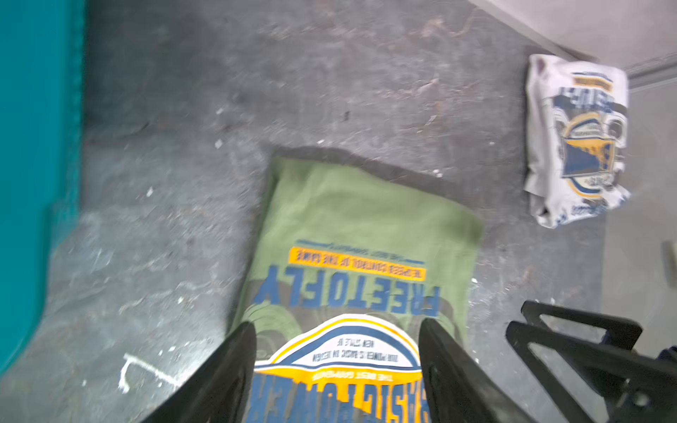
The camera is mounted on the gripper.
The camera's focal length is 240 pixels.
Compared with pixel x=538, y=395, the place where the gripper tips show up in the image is higher.
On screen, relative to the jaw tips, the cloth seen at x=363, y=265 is higher.
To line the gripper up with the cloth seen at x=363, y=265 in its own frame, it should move 3 cm right and 6 cm down.
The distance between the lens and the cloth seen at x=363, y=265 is 22 cm.
